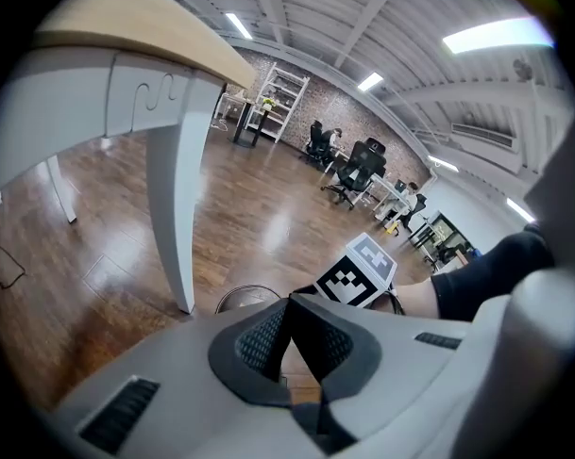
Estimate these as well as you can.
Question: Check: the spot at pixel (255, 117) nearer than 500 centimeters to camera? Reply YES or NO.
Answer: YES

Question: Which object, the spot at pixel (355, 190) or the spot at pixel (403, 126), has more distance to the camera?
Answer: Of the spot at pixel (355, 190) and the spot at pixel (403, 126), the one farther from the camera is the spot at pixel (403, 126).

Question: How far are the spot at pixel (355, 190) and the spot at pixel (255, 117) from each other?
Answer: Straight-line distance, the spot at pixel (355, 190) to the spot at pixel (255, 117): 356 centimeters.

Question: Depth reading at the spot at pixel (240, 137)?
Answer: The spot at pixel (240, 137) lies at roughly 253 centimeters from the camera.

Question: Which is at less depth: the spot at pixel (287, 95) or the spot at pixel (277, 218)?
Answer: Of the two, the spot at pixel (287, 95) and the spot at pixel (277, 218), the one nearest the camera is the spot at pixel (277, 218).

